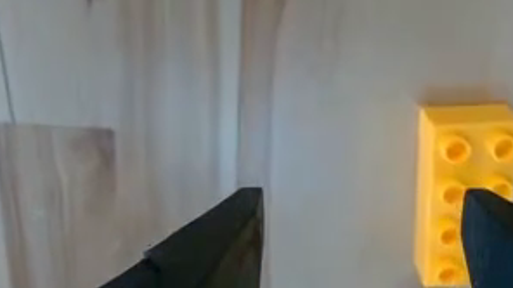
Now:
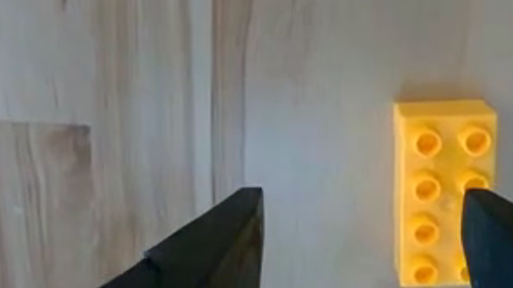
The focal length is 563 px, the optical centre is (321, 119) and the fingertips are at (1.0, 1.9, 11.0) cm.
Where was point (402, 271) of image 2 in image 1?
[426, 271]
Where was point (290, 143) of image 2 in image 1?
[315, 146]
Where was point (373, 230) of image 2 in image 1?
[395, 232]
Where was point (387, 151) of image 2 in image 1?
[411, 155]
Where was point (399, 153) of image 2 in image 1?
[425, 158]
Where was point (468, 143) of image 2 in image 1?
[496, 149]
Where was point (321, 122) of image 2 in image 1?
[346, 126]
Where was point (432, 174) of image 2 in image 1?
[459, 179]
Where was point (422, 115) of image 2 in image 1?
[452, 123]
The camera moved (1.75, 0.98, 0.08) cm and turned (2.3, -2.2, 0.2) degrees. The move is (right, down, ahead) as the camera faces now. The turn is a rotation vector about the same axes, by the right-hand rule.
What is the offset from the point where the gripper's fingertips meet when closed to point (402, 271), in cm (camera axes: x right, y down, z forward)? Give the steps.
Same point in image 1: (426, 271)
Lens distortion: small
With the camera's turn undone = (426, 271) rotated by (-2.3, 2.2, -0.2) degrees = (451, 296)
Shift in x = 451 − 402 = 49 px
Pixels from centre = 451 − 321 = 130 px
Depth = (focal length × move right − pixels from centre × move ahead) / shift = (563 × 1.75 − 130 × 0.08) / 49 = (985.25 − 10.4) / 49 = 974.85 / 49 = 19.9 cm
Right of the camera = (x − centre x) × depth / focal length = (402 − 321) × 19.9 / 563 = 2.9 cm
Down from the camera = (y − centre y) × depth / focal length = (271 − 119) × 19.9 / 563 = 5.4 cm
From the fingertips = (right, down, depth) − fingertips = (2.9, 5.4, 19.9) − (1.0, 1.9, 11.0) = (1.9, 3.5, 8.9) cm
Would closing now pinch that exact spot? no
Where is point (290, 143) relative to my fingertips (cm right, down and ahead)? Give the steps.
Same point in image 1: (315, 146)
Lens distortion: small
With the camera's turn undone = (315, 146) rotated by (-2.3, 2.2, -0.2) degrees = (337, 169)
Shift in x = 337 − 290 = 47 px
Pixels from centre = 337 − 321 = 16 px
Depth = (focal length × move right − pixels from centre × move ahead) / shift = (563 × 1.75 − 16 × 0.08) / 47 = (985.25 − 1.28) / 47 = 983.97 / 47 = 20.9 cm
Right of the camera = (x − centre x) × depth / focal length = (290 − 321) × 20.9 / 563 = -1.2 cm
Down from the camera = (y − centre y) × depth / focal length = (143 − 119) × 20.9 / 563 = 0.9 cm
From the fingertips = (right, down, depth) − fingertips = (-1.2, 0.9, 20.9) − (1.0, 1.9, 11.0) = (-2.2, -1.0, 9.9) cm
Would closing now pinch that exact spot? no
